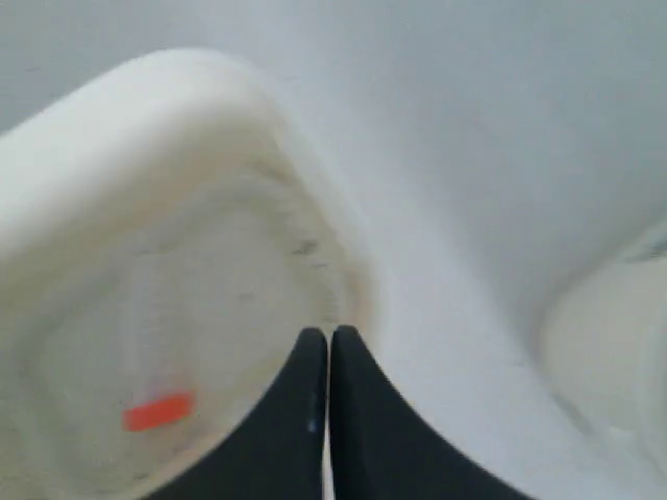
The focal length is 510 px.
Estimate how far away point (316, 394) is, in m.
0.09
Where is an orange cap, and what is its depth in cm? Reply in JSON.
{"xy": [159, 411], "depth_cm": 32.6}
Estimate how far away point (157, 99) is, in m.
0.24
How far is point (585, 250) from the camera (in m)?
0.32
